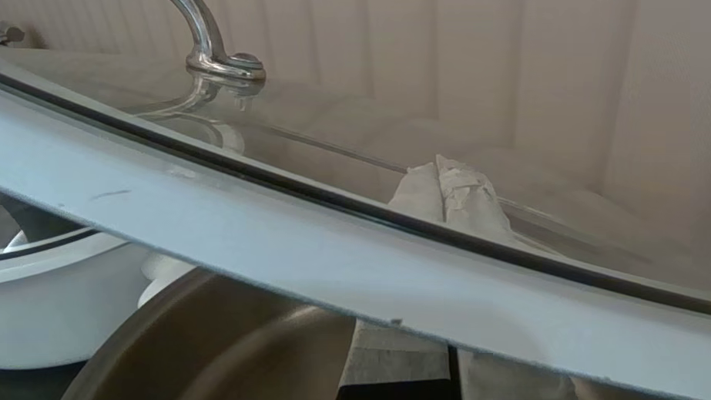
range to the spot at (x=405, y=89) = 451 mm.
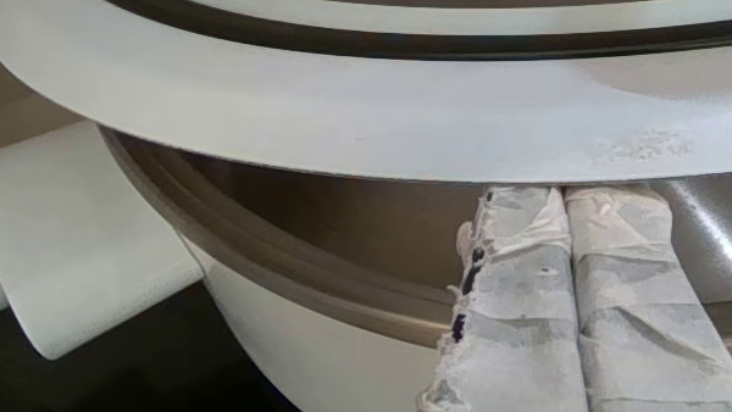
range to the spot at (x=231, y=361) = 291 mm.
